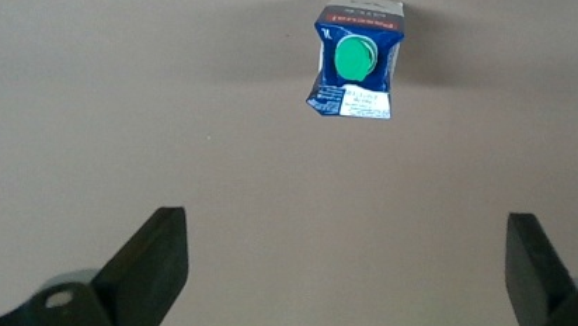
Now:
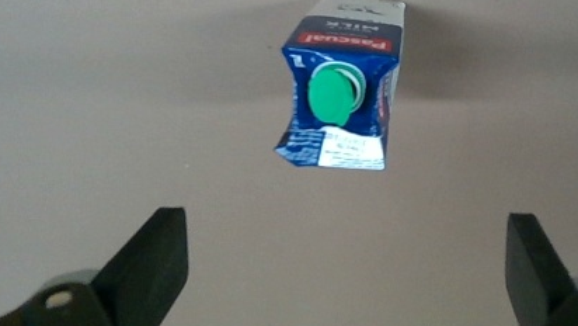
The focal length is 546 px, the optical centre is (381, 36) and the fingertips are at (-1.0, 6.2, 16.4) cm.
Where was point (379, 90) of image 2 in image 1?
[388, 57]
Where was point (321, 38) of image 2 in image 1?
[344, 19]
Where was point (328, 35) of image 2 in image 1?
[349, 17]
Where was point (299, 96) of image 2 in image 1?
[326, 59]
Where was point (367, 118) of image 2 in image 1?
[378, 78]
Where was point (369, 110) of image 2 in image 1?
[380, 72]
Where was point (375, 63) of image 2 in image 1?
[385, 37]
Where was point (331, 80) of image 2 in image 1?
[353, 47]
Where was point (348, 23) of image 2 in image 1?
[361, 11]
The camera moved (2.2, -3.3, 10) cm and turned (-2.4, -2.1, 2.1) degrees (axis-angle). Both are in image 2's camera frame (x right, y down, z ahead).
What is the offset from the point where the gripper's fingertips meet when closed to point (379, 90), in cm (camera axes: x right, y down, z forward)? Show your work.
In image 1: (388, 57)
Lens distortion: small
Corrected for the turn = (388, 57) rotated by (2.4, 2.1, -2.1) degrees = (408, 33)
Shift in y = 33 - 90 = -57 px
Pixels from centre = 33 - 36 = -3 px
Depth = (focal length * move down - pixels from centre * move ahead) / shift = (546 * (-3.3) - (-3) * 10) / (-57) = (-1801.8 - (-30)) / (-57) = -1771.8 / (-57) = 31.1 cm
Right of the camera = (x - centre x) * depth / focal length = (379 - 381) * 31.1 / 546 = -0.1 cm
Down from the camera = (y - centre y) * depth / focal length = (90 - 36) * 31.1 / 546 = 3.1 cm
Offset = (right, down, depth) - fingertips = (-0.1, 3.1, 31.1) - (-1.0, 6.2, 16.4) = (0.9, -3.1, 14.7) cm
Between the fingers? no
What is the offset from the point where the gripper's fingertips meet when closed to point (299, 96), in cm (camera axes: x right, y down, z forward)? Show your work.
In image 1: (326, 59)
Lens distortion: small
Corrected for the turn = (326, 59) rotated by (2.4, 2.1, -2.1) degrees = (347, 38)
Shift in y = 38 - 96 = -58 px
Pixels from centre = 38 - 36 = 2 px
Depth = (focal length * move down - pixels from centre * move ahead) / shift = (546 * (-3.3) - 2 * 10) / (-58) = (-1801.8 - 20) / (-58) = -1821.8 / (-58) = 31.4 cm
Right of the camera = (x - centre x) * depth / focal length = (299 - 381) * 31.4 / 546 = -4.7 cm
Down from the camera = (y - centre y) * depth / focal length = (96 - 36) * 31.4 / 546 = 3.5 cm
Offset = (right, down, depth) - fingertips = (-4.7, 3.5, 31.4) - (-1.0, 6.2, 16.4) = (-3.7, -2.7, 15.0) cm
Between the fingers? no
